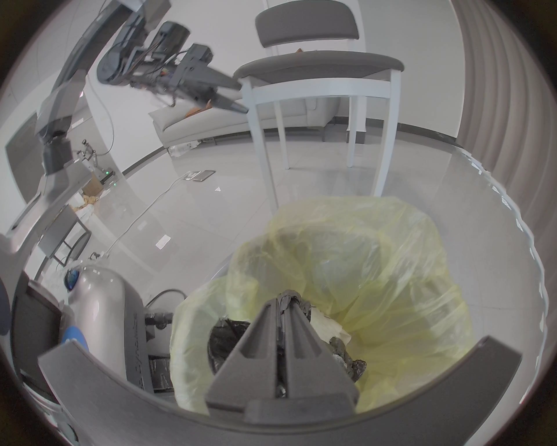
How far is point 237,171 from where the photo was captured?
88.7 cm

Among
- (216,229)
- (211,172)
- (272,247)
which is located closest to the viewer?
(272,247)

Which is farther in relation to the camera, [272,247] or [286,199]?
[286,199]

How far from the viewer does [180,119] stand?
5.657 feet

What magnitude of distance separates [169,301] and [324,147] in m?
1.172

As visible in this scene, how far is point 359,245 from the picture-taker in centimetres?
13.4

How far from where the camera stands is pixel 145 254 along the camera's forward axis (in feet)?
1.637

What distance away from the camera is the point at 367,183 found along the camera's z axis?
1.937ft

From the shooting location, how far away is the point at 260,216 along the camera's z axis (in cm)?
54.9

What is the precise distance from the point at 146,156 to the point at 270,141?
3111mm

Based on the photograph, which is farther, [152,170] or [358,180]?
[152,170]

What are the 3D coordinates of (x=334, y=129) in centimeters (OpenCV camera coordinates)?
(56.7, -94.3, 131.8)

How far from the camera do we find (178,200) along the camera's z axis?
0.771 meters

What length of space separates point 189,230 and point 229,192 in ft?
0.879

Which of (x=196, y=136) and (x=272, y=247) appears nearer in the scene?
(x=272, y=247)

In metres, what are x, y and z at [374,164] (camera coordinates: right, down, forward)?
(0.532, -0.328, 0.716)

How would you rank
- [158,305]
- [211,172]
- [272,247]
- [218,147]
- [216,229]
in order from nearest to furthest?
[272,247] → [158,305] → [216,229] → [211,172] → [218,147]

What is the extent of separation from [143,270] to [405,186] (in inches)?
45.33

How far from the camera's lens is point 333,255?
146 mm

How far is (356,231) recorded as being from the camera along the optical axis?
133 mm

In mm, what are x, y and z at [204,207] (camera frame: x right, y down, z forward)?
(-349, -73, 659)

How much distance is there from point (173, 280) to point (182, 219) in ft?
1.037

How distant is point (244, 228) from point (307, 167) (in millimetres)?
496
